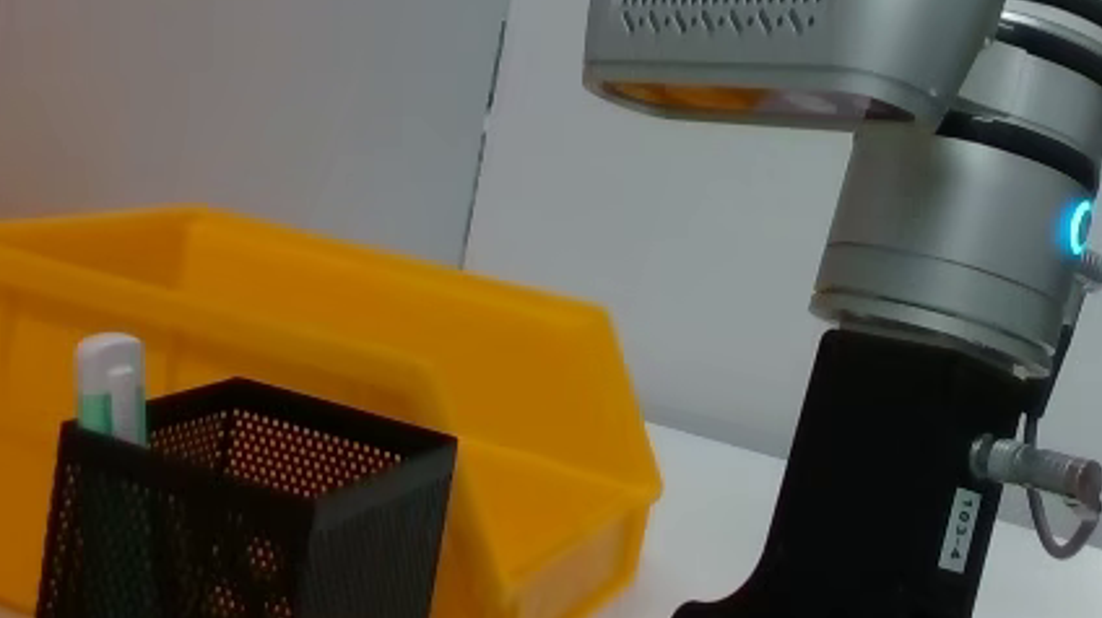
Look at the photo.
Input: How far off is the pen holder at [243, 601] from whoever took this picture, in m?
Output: Around 0.363 m
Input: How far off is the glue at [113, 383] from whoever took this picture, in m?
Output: Around 0.384 m
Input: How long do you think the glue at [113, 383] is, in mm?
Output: Around 25 mm
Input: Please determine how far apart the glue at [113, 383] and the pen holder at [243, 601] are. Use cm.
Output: Around 6.4 cm
